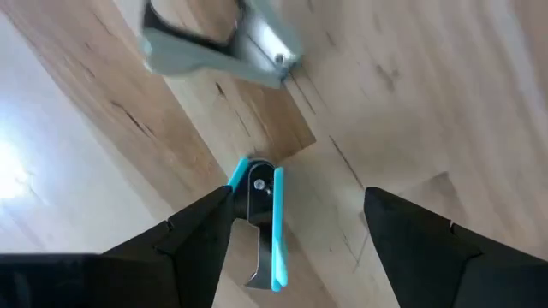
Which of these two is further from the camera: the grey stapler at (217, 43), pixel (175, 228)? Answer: the grey stapler at (217, 43)
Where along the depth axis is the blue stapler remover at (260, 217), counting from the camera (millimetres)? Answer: 123 millimetres
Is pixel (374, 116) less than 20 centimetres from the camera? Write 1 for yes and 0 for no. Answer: 1
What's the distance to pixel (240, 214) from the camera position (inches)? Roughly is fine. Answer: 5 inches
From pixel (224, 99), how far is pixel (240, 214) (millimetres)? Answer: 51 millimetres
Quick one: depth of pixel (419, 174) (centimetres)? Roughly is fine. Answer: 12 centimetres
